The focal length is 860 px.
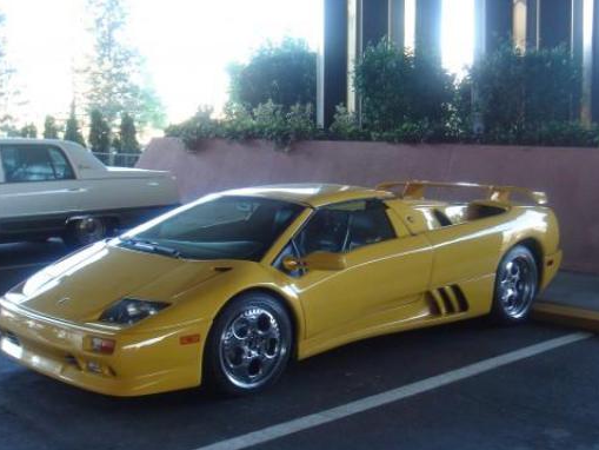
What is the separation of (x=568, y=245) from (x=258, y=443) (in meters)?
5.92

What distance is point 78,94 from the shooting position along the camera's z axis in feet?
167

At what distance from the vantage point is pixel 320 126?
13635 mm

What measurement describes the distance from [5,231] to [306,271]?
580cm

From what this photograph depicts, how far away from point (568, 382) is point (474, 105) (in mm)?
6286

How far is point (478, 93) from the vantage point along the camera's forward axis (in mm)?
11374

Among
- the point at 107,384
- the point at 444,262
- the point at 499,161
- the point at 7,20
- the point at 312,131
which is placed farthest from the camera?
the point at 7,20

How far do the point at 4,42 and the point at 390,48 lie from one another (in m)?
40.8

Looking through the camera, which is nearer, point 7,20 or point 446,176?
point 446,176

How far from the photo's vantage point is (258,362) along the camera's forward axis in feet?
17.3

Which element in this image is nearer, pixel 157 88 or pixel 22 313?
pixel 22 313

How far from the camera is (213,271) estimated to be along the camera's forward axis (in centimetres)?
529

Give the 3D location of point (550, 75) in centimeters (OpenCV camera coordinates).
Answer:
(323, -192, 1100)

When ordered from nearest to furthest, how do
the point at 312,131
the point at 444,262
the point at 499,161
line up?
the point at 444,262
the point at 499,161
the point at 312,131

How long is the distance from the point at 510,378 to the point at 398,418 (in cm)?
118

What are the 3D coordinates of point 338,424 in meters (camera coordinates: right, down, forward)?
(0.22, 1.12, 4.80)

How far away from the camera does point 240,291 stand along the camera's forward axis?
5156mm

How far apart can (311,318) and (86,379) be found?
1.45 metres

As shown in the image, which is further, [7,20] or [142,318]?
[7,20]

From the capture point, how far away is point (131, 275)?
17.7ft

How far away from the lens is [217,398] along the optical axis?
517 centimetres

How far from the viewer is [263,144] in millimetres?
13581

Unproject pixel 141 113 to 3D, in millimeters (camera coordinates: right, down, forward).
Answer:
(-9315, -6570, 51280)
